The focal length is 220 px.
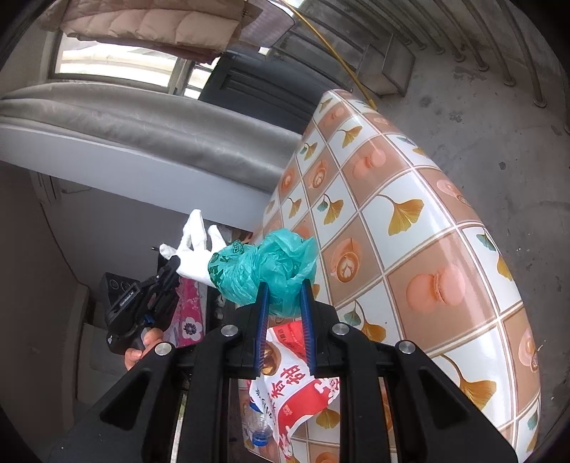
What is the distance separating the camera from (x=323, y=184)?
0.385m

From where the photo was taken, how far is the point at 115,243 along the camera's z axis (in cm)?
210.3

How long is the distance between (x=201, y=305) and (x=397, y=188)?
229.3 cm

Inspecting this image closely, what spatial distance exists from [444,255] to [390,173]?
5.19 inches

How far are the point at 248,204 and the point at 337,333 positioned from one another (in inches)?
42.50

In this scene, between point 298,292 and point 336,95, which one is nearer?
point 298,292

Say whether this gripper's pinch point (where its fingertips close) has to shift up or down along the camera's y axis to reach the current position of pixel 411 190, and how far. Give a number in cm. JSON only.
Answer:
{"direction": "up", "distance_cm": 8.9}

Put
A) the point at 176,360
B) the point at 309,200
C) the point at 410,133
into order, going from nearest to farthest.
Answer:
1. the point at 176,360
2. the point at 309,200
3. the point at 410,133

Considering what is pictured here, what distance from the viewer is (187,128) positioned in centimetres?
73.5

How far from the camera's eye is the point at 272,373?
20.5cm

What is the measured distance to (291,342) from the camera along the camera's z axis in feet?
0.845

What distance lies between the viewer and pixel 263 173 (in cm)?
88.9

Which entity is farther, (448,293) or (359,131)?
(359,131)

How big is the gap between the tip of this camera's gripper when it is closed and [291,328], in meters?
0.176

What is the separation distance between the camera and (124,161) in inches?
30.45

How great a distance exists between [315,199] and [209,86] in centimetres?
65.3

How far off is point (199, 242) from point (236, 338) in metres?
0.186

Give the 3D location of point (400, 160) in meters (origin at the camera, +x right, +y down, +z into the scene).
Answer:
(0.150, -0.097, 0.242)

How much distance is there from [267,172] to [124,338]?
803mm

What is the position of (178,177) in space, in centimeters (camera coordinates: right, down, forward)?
(-49.6, -27.5, 91.8)

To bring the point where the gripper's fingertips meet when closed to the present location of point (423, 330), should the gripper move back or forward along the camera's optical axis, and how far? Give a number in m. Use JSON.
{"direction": "forward", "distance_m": 0.036}

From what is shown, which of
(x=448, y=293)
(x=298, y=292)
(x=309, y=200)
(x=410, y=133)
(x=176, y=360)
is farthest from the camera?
(x=410, y=133)

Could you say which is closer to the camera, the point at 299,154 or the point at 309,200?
the point at 309,200

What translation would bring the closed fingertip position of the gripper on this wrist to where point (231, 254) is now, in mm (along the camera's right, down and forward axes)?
(-38, -23, 23)

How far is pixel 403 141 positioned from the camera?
248 millimetres

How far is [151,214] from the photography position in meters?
1.905

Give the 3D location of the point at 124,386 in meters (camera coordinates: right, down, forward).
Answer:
(-0.050, 0.047, 0.043)
